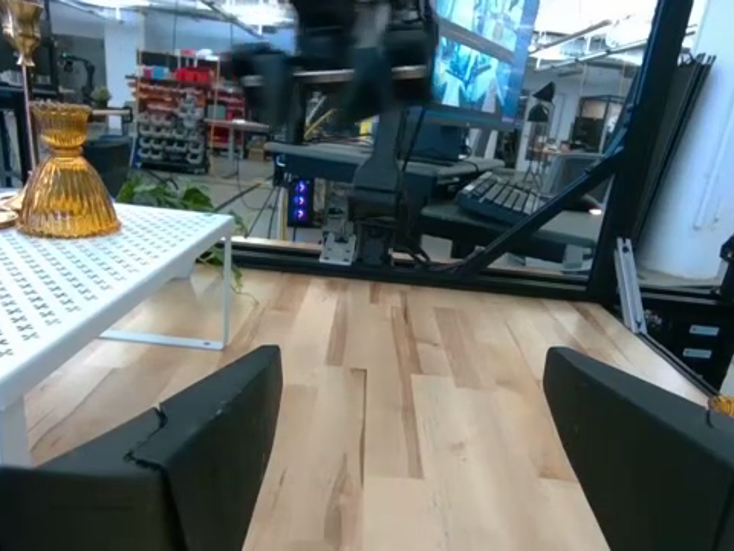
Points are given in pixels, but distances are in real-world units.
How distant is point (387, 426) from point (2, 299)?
294 millimetres

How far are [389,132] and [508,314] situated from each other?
0.295 m

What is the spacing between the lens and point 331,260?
31.56 inches

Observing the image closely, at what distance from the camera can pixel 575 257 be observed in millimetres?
871

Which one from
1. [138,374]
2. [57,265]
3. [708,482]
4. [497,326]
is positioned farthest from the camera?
[497,326]

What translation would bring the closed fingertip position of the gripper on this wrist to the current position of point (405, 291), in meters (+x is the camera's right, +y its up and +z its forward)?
(0.044, -0.002, 0.589)

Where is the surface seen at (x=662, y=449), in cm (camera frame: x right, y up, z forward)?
(4.2, -2.5, 7.0)

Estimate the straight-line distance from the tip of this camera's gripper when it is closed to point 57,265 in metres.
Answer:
0.293

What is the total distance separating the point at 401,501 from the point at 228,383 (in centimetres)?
30.5

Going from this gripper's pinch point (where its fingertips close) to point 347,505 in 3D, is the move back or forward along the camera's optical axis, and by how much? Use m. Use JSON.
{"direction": "forward", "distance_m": 0.232}

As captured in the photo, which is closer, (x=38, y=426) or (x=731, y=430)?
(x=731, y=430)

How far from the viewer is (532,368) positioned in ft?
1.792

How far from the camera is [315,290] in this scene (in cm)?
66.8

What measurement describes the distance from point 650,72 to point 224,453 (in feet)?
2.579

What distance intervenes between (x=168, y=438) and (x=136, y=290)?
0.862ft

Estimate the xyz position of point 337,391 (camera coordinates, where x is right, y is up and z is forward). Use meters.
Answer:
(-0.028, -0.110, 0.469)

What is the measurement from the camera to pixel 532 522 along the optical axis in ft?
1.130

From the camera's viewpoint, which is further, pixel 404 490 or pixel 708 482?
pixel 404 490

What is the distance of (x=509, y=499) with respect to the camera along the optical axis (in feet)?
1.190

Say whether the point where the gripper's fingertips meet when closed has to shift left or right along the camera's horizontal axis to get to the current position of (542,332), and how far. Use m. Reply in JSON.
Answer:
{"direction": "right", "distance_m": 0.212}

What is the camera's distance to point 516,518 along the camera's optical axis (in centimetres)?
34.6

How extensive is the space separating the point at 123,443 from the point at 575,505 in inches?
15.08

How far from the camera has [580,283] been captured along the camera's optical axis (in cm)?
80.1

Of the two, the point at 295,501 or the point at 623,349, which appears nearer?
the point at 295,501

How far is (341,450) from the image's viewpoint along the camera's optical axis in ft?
1.289

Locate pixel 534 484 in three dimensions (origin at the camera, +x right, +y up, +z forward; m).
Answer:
(0.130, -0.162, 0.379)

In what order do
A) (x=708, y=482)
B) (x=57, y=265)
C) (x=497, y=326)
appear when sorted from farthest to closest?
1. (x=497, y=326)
2. (x=57, y=265)
3. (x=708, y=482)
